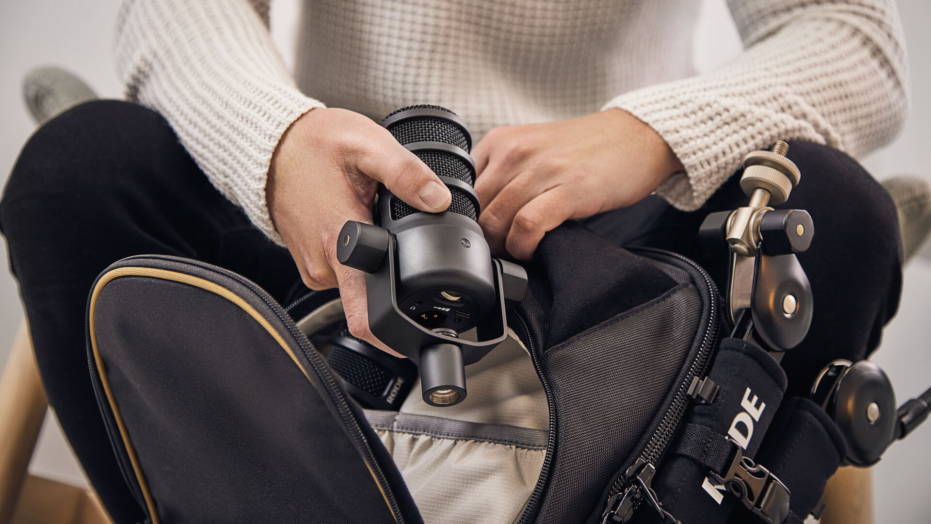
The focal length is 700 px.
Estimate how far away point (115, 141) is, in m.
0.492
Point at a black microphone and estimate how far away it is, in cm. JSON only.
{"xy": [432, 262], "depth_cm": 34.9}
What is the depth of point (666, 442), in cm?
37.3
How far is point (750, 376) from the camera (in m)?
0.383
